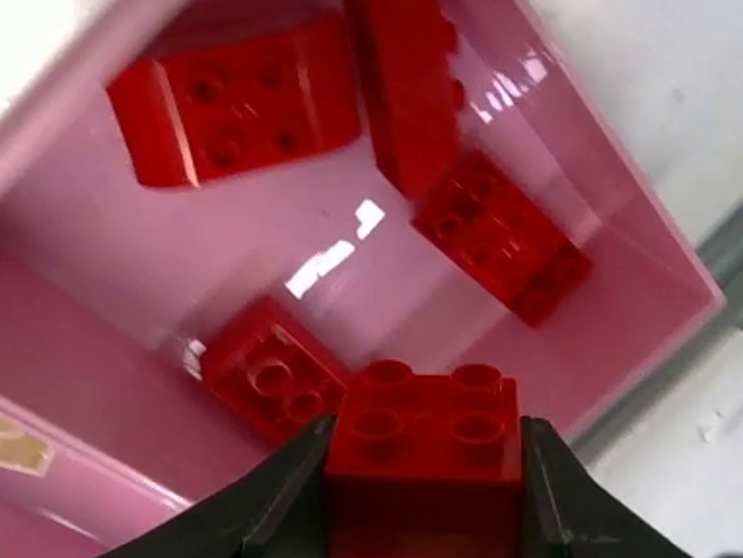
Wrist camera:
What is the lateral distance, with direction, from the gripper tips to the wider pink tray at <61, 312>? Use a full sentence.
The lateral offset of the wider pink tray at <61, 312> from the gripper fingertips is 10.6 cm to the left.
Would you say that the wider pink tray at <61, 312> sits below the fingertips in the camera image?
No.
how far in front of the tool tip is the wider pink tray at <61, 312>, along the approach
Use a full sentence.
The approach-axis offset between the TCP and the wider pink tray at <61, 312> is 6.5 cm.
